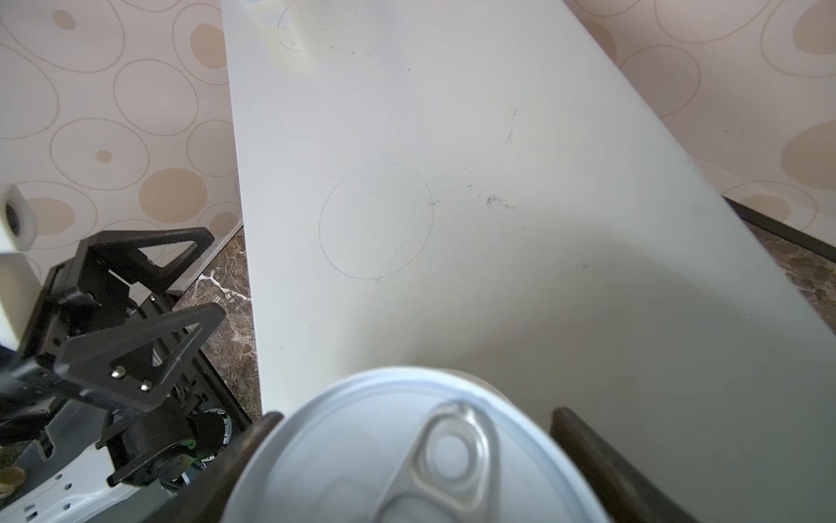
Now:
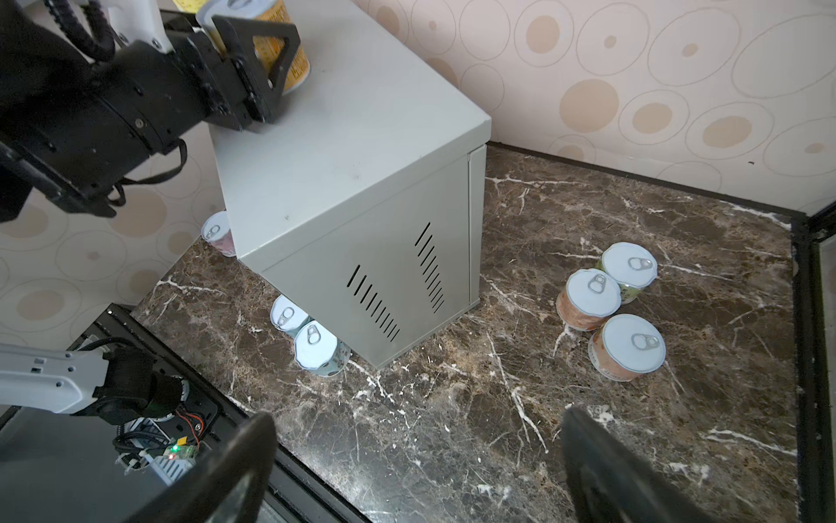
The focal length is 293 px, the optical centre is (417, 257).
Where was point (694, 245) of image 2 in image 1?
out of view
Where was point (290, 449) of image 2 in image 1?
out of view
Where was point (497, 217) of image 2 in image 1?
hidden
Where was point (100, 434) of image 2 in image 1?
hidden
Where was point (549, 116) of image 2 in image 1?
[759, 149]
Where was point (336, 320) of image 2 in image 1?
out of view
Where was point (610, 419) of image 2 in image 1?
out of view
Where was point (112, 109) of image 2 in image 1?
moved
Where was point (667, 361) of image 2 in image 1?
out of view
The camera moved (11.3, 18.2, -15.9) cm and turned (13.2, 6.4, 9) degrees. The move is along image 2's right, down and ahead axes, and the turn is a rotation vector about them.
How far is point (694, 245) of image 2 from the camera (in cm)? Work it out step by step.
In image 1: out of view, so can't triangulate
Estimated depth ~ 51.4 cm
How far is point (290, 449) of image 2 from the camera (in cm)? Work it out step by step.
In image 1: out of view, so can't triangulate
Estimated depth ~ 45.9 cm
